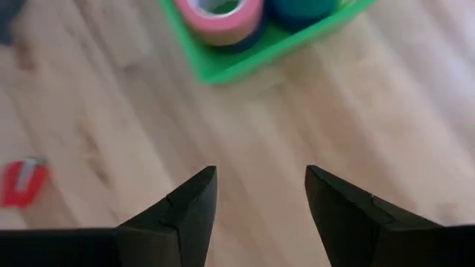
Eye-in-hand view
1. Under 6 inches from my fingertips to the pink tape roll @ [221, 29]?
Yes.
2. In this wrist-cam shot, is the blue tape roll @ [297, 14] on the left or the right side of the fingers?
Right.
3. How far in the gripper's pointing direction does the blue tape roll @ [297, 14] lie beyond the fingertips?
10.4 centimeters.
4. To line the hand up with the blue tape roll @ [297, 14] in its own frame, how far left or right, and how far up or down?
3.2 centimeters right, 7.7 centimeters up.
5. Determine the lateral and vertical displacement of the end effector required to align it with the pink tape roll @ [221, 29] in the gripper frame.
2.4 centimeters left, 6.5 centimeters up.
